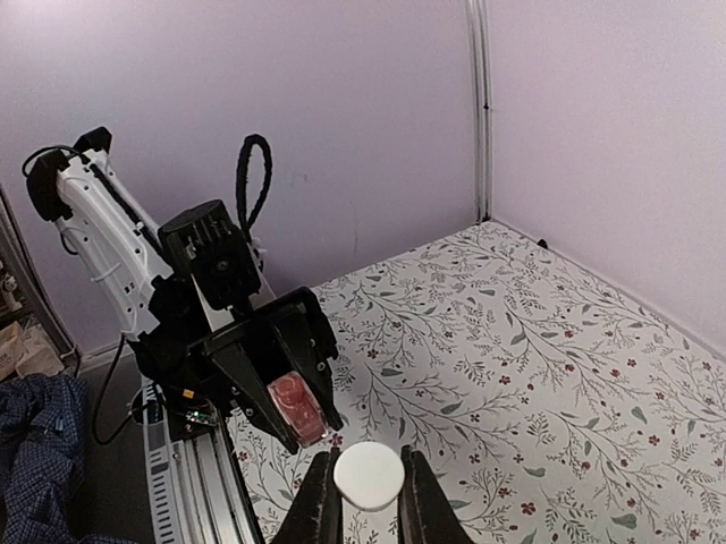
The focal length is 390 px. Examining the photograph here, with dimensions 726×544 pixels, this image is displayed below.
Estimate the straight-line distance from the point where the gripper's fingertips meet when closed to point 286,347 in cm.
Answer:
14.4

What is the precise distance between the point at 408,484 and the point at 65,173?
1.428 feet

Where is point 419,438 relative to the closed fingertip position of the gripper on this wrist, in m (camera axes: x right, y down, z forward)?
(0.068, 0.162, 0.366)

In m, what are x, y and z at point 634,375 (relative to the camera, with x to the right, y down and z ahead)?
(0.402, 0.158, 0.466)

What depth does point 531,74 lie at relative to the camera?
26.25 inches

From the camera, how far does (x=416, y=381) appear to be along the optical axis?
1.765 ft

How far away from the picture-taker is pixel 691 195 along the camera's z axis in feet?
1.489

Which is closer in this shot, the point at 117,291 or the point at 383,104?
the point at 117,291

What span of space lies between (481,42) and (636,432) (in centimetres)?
80.4

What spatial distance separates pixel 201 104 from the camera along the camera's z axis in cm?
58.3

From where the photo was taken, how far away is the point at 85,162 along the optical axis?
1.125ft

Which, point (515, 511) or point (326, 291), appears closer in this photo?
point (515, 511)

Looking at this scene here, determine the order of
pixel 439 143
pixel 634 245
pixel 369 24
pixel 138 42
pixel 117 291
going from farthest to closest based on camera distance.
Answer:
pixel 439 143
pixel 369 24
pixel 634 245
pixel 138 42
pixel 117 291

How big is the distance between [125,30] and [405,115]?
56.8 centimetres

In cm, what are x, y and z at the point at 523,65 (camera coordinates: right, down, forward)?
(32.7, -42.2, 67.6)

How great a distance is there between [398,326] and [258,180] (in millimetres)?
370

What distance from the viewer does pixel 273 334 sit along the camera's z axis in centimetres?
23.9

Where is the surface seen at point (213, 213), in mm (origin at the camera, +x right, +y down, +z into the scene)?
(-84, -31, 204)

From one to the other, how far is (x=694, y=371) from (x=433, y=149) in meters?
0.687

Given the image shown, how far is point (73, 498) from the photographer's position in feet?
1.257

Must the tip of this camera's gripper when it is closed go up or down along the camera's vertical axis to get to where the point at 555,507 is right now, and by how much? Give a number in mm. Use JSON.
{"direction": "down", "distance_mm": 215}

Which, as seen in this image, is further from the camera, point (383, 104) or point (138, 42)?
point (383, 104)

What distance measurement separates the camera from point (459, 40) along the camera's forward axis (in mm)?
735

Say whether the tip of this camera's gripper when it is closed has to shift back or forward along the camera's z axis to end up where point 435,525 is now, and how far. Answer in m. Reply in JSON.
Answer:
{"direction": "back", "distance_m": 0.034}

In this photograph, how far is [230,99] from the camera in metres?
0.603

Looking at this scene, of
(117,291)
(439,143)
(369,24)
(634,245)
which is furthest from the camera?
(439,143)

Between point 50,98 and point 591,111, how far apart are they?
3.085ft
